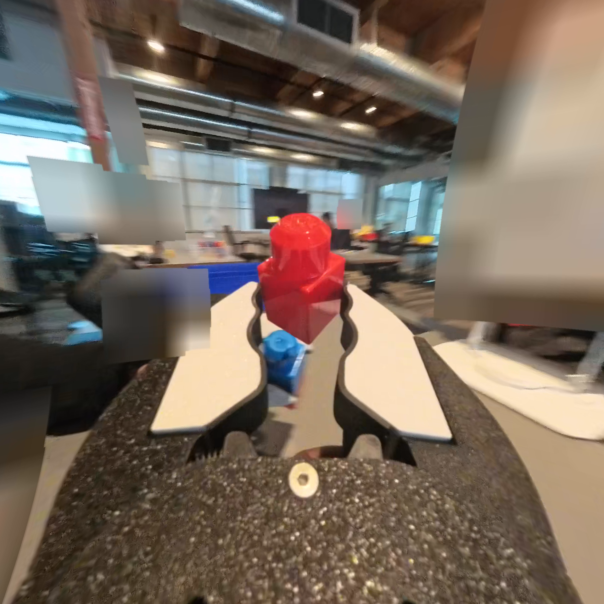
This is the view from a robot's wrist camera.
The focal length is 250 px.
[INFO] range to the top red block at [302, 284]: 11 centimeters.
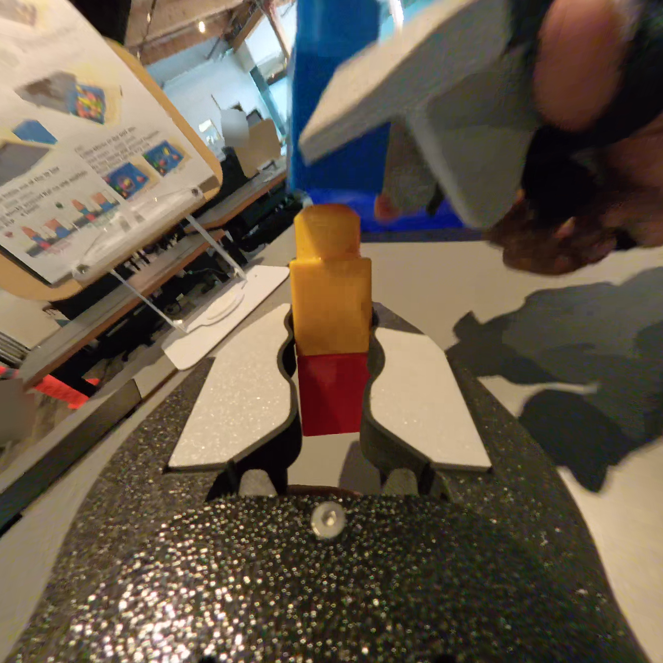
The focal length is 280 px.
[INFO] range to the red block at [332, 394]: 12 centimeters.
